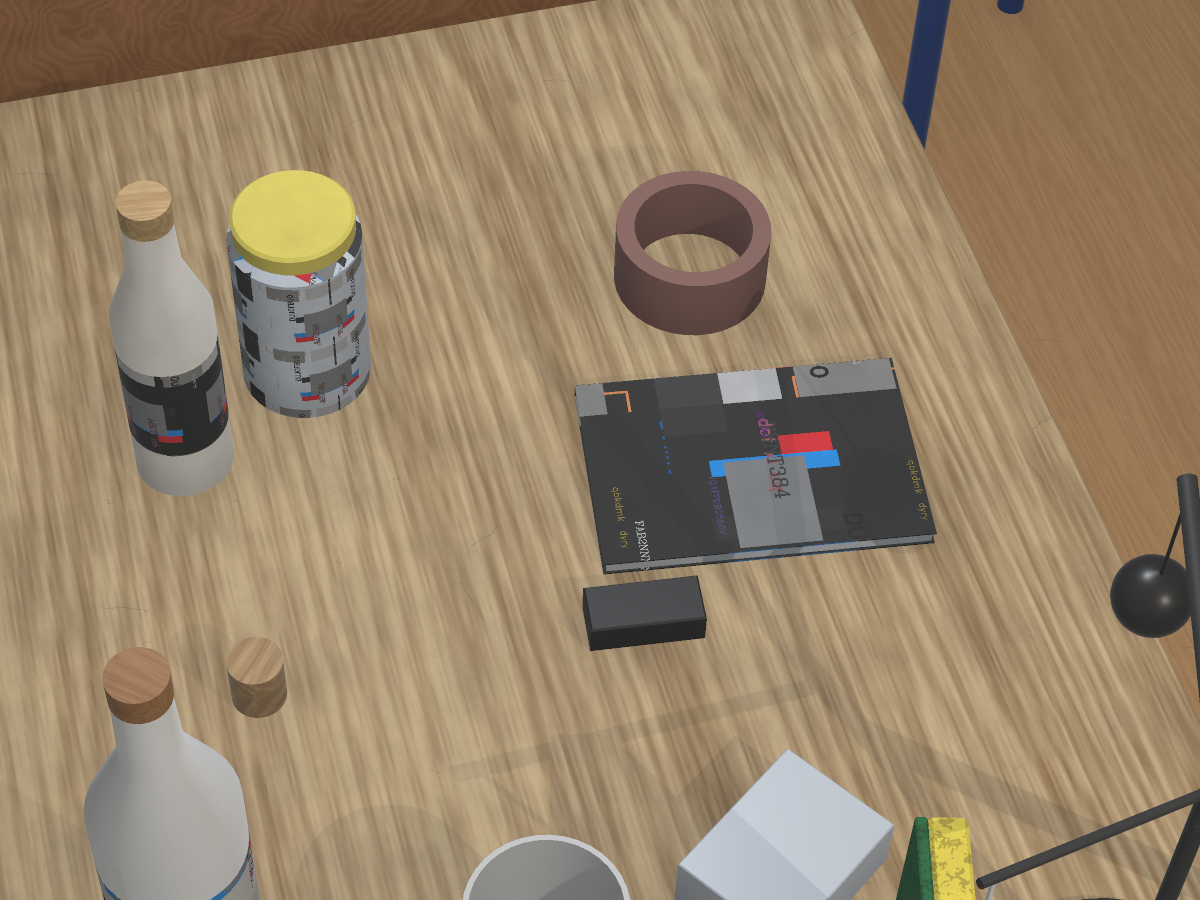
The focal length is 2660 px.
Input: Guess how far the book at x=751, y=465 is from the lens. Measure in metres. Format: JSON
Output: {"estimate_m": 1.63}
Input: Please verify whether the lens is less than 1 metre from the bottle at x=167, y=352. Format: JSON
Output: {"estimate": false}
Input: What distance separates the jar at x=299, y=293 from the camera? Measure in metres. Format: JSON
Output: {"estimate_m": 1.56}
